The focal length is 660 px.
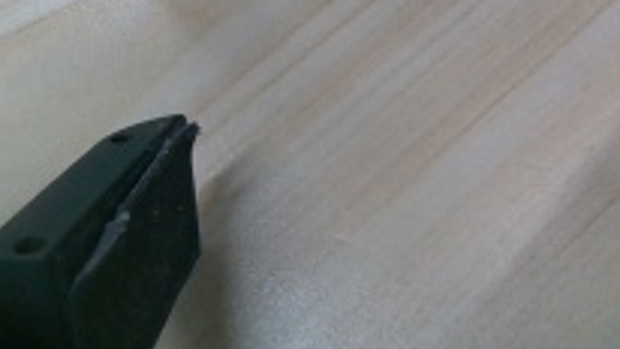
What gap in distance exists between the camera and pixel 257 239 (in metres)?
0.107

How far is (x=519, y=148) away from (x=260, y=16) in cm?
5.4

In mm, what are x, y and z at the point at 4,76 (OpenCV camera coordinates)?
(-55, -18, 123)

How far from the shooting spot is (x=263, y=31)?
0.402 ft

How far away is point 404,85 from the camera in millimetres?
115

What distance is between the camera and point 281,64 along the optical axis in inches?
4.69

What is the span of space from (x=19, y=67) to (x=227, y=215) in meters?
0.049

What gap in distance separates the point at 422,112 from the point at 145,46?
0.053 m

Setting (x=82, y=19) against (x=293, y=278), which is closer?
(x=293, y=278)

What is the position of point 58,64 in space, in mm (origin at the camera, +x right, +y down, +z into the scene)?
(-45, -20, 123)

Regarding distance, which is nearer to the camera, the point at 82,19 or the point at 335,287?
the point at 335,287

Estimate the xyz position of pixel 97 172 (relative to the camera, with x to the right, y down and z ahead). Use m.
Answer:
(-0.024, 0.000, 0.078)

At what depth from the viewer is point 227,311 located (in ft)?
0.338

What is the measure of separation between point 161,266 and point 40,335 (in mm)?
20

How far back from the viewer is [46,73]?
123 mm

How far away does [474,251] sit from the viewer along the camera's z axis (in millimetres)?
103

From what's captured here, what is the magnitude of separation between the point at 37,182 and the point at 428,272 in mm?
66

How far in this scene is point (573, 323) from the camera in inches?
3.82

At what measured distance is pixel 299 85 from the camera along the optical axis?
11.7cm
